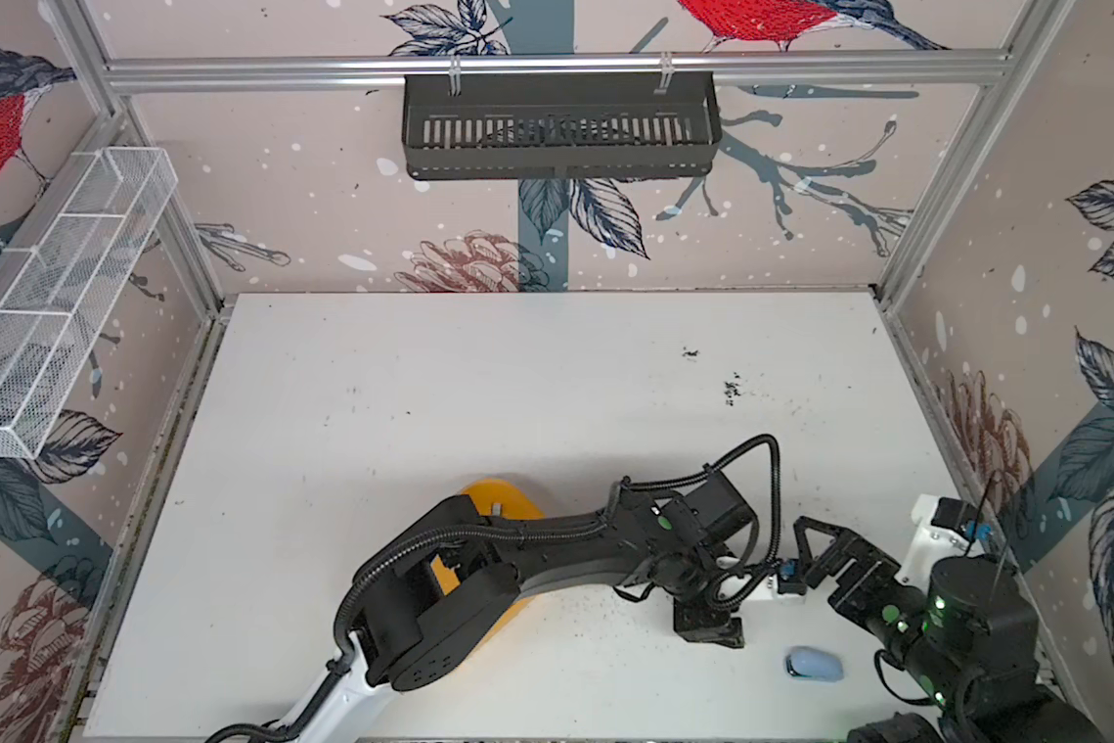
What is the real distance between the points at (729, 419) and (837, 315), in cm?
30.0
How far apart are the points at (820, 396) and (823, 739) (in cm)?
49.3
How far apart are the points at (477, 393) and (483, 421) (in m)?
0.048
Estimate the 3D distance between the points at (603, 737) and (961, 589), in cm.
44.1
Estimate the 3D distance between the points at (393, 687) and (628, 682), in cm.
41.1
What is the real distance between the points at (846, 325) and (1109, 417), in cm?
43.6
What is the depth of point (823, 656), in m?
0.846
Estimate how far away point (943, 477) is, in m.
1.009
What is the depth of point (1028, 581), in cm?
94.8
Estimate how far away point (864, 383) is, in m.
1.108
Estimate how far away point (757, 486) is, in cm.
77.1
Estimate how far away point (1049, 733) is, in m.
0.495
